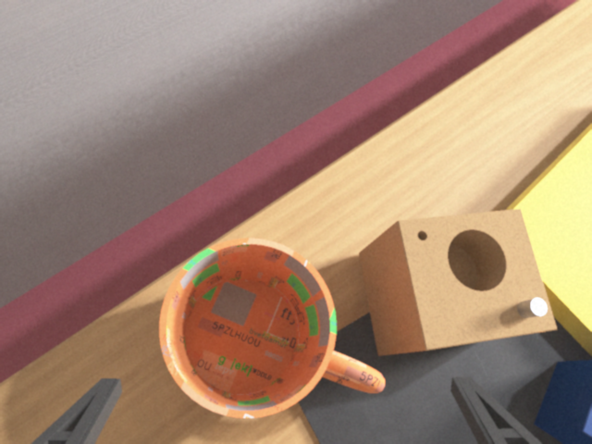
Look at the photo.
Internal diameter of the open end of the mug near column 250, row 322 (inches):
2.9
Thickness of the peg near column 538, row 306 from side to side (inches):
0.3
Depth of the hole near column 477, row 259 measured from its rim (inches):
1.1
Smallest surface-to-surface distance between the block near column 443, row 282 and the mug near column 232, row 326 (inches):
0.7
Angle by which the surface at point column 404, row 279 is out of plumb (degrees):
0
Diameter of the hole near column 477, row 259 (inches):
1.3
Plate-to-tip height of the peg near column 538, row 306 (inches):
0.4
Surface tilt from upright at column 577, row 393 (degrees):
0
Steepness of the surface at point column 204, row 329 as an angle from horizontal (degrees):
0
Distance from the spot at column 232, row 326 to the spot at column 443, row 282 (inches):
4.8
